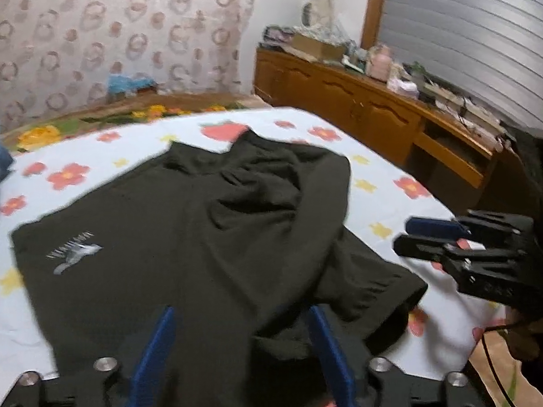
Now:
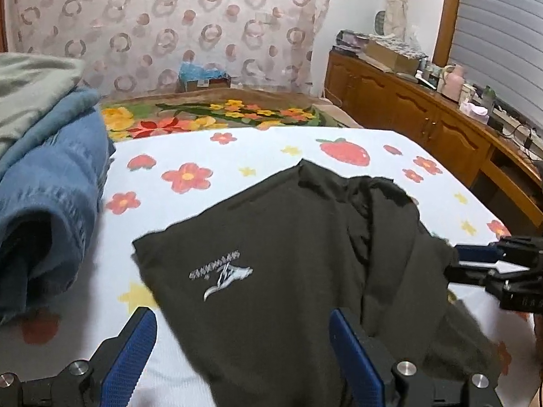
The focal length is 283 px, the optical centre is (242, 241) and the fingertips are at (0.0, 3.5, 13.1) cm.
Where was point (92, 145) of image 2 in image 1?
out of view
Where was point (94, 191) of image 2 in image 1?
out of view
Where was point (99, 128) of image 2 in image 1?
out of view
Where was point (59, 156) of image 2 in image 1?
out of view
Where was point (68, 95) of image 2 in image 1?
out of view
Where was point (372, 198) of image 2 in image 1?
[241, 167]
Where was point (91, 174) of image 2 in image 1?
out of view
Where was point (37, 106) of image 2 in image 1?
out of view
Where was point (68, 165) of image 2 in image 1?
out of view
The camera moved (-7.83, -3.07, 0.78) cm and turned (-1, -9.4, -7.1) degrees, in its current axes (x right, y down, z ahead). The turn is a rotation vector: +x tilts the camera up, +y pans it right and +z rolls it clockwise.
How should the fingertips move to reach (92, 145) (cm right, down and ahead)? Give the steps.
Same point in image 1: out of view, so can't triangulate
Estimated depth ≈ 16.4 cm
Right of the camera ≈ -10.1 cm
Down from the camera ≈ -6.5 cm
Offset = (right, down, depth) − fingertips = (-10.1, -6.5, 16.4) − (0.0, 3.5, 13.1) = (-10.1, -10.0, 3.3) cm
If I closed now, would that point be between the fingertips? no
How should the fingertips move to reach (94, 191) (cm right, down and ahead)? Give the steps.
Same point in image 1: out of view, so can't triangulate
Estimated depth ≈ 12.8 cm
Right of the camera ≈ -7.5 cm
Down from the camera ≈ -2.6 cm
Offset = (right, down, depth) − fingertips = (-7.5, -2.6, 12.8) − (0.0, 3.5, 13.1) = (-7.5, -6.1, -0.3) cm
If I closed now, would that point be between the fingertips? no
